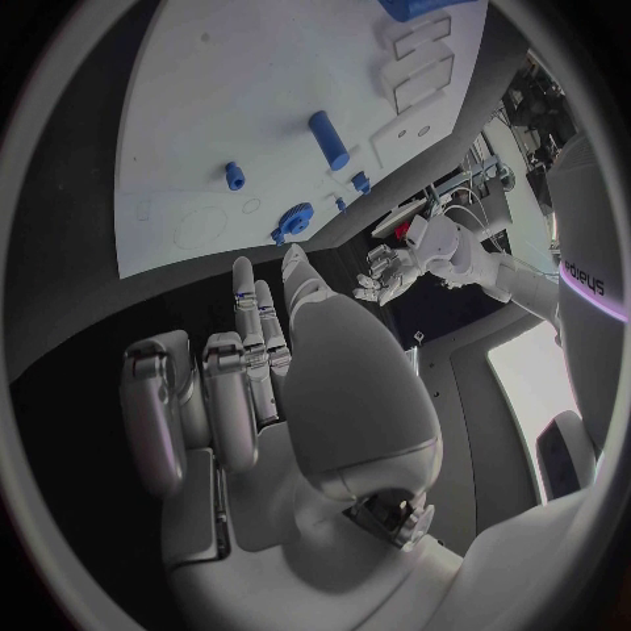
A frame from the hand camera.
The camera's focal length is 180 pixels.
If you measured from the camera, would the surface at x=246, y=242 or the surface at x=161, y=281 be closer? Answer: surface at x=161, y=281
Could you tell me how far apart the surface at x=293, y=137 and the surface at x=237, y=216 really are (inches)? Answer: 3.9
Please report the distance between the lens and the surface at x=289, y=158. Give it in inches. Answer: 5.5
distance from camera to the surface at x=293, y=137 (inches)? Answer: 4.6
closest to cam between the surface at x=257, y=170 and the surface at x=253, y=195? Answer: surface at x=257, y=170
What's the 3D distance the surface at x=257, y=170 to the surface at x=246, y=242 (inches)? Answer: 5.3
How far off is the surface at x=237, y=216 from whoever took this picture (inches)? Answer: 7.2
